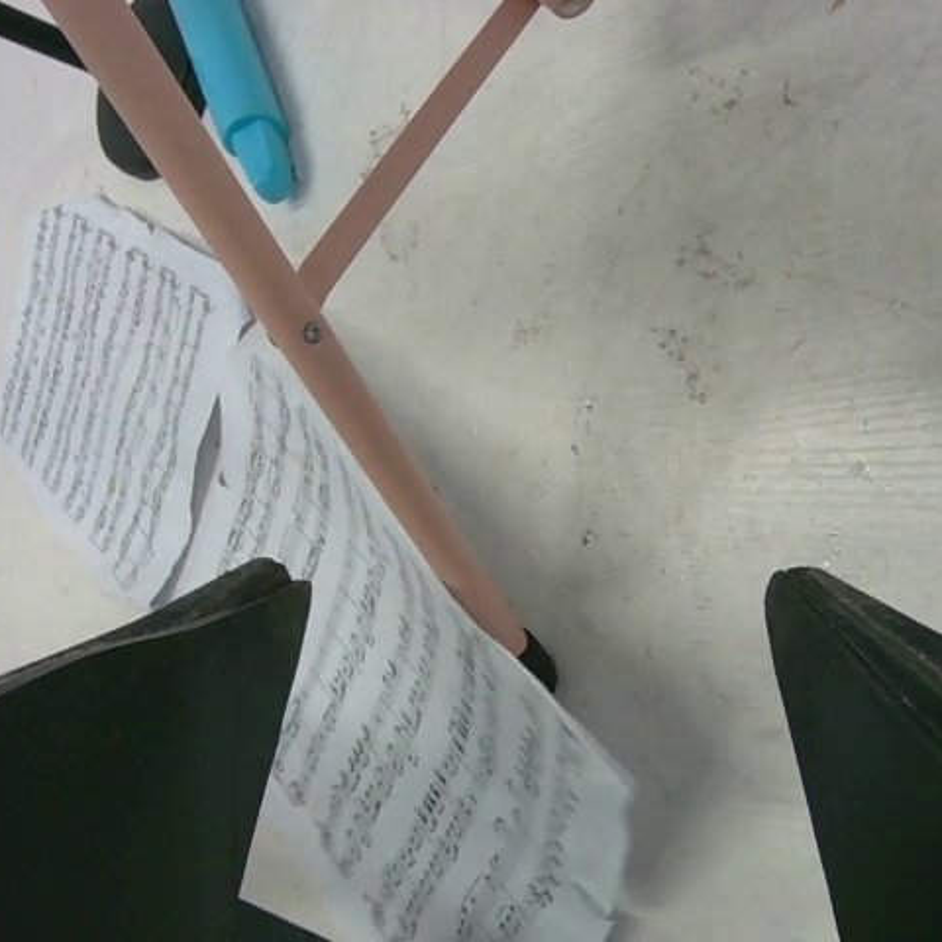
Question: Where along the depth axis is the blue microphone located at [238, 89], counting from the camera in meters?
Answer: Approx. 0.406 metres

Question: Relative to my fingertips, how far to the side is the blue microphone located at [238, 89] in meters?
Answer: Left 0.146 metres

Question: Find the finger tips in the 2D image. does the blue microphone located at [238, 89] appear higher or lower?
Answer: Higher

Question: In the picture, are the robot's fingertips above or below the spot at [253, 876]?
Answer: Above

